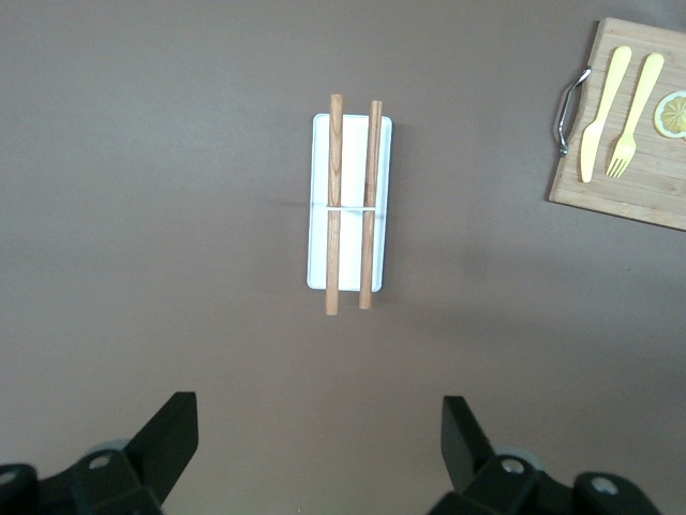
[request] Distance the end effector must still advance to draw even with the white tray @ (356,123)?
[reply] Roughly 38.9 cm.
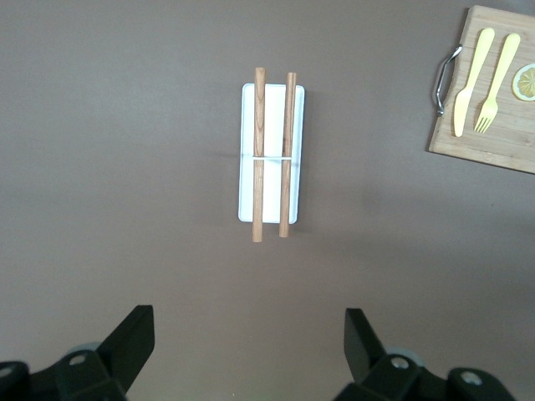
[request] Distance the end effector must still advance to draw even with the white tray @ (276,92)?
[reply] Roughly 38.5 cm.
